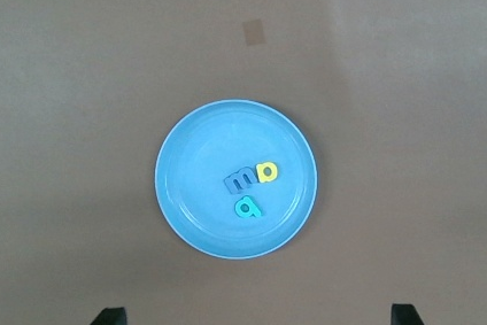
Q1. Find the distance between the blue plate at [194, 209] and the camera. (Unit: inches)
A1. Roughly 22.3 in.

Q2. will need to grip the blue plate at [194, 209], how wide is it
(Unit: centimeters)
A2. Roughly 20.0 cm.

